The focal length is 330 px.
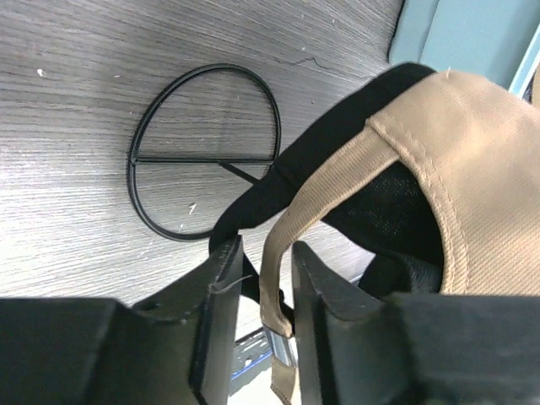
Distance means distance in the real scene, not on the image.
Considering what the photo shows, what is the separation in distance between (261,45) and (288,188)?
0.482 feet

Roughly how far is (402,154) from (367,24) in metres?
0.258

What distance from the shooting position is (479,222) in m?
0.130

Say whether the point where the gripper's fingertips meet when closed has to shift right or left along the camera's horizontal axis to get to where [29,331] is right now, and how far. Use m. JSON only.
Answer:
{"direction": "left", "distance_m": 0.021}

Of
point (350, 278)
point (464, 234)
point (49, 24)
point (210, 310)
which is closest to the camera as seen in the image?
point (210, 310)

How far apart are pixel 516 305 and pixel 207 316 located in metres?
0.051

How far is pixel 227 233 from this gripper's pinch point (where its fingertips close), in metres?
0.019

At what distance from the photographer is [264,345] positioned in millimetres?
489

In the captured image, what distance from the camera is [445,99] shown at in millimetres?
136

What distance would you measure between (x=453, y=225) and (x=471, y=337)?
11.2cm

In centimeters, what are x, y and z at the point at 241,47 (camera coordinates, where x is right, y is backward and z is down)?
(-2.0, -23.4, -11.1)

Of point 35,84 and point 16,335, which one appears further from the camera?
point 35,84

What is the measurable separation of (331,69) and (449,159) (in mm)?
217

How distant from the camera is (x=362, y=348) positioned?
48 mm

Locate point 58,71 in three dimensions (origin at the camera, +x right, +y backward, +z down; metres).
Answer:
(-0.105, -0.163, -0.066)

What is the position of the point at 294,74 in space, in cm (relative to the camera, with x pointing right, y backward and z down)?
(2.1, -28.5, -11.1)

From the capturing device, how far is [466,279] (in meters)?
0.129

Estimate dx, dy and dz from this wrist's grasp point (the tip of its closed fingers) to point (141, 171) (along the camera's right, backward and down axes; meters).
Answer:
(-0.084, -0.070, -0.038)

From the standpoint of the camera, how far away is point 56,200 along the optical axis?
0.189m

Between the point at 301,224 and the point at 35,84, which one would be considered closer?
the point at 301,224

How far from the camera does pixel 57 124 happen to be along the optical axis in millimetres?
173

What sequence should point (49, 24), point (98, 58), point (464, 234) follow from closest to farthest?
point (464, 234) < point (49, 24) < point (98, 58)

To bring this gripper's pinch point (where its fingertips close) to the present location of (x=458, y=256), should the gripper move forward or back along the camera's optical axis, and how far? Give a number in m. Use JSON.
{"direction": "back", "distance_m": 0.020}

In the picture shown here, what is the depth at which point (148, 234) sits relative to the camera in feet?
0.810

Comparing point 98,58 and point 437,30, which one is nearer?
point 98,58

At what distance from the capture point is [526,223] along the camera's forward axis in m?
0.127

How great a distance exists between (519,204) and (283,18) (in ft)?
0.673
